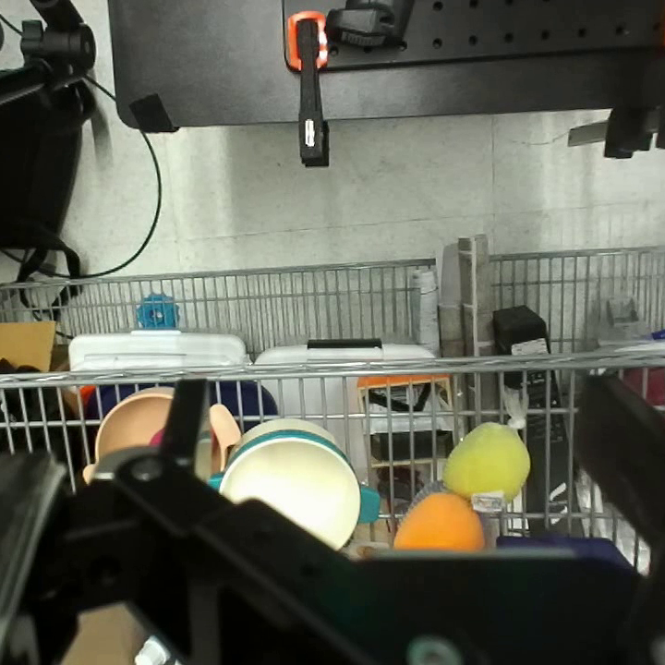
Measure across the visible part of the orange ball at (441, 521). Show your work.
Real size ≈ 6.1 cm
Edges: (403, 520), (480, 523)
Size in the image = √((480 − 403)² + (523 − 520)²) = 77 px
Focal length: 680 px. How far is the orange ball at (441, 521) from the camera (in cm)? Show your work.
Depth = focal length × real size / size in the image = 680 × 6.1 / 77 = 53.9 cm
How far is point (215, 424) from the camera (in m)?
0.574
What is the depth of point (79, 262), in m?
1.392
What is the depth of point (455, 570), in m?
0.095
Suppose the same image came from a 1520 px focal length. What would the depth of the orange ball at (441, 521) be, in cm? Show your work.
Depth = focal length × real size / size in the image = 1520 × 6.1 / 77 = 120.4 cm
